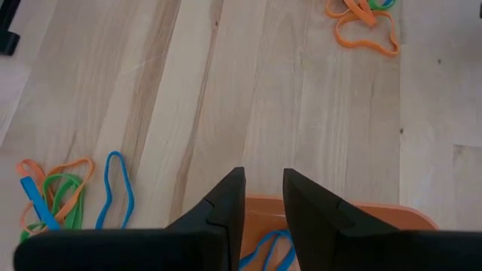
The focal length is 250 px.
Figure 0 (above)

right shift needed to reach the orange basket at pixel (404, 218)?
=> Yes
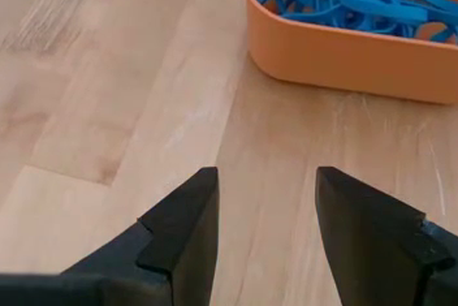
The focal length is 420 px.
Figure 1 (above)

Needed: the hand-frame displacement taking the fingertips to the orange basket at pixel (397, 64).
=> It needs 0.073 metres to the right, 0.010 metres up and 0.110 metres forward.
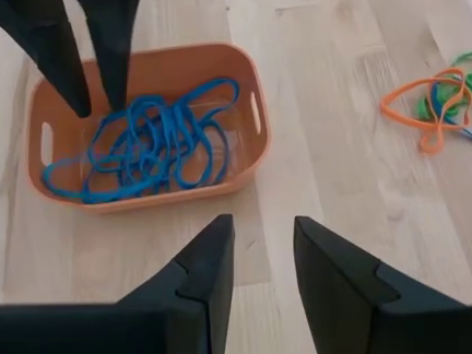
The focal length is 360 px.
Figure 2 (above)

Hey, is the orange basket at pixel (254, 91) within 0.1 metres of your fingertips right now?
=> No
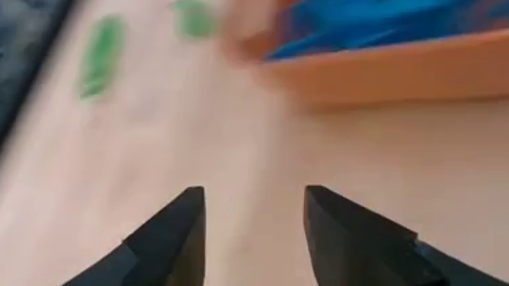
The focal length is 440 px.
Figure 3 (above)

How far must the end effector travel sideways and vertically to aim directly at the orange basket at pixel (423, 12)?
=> Shift 0.084 metres to the right and 0.042 metres up.
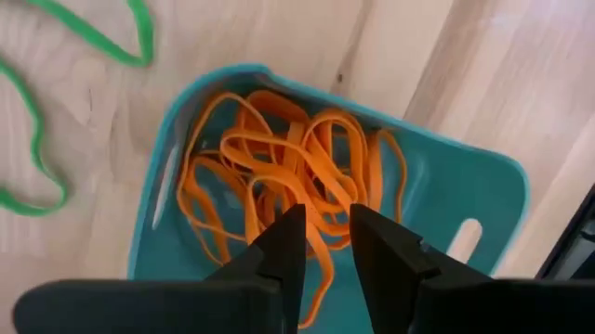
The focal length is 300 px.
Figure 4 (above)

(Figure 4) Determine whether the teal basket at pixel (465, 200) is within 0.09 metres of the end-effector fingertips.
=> No
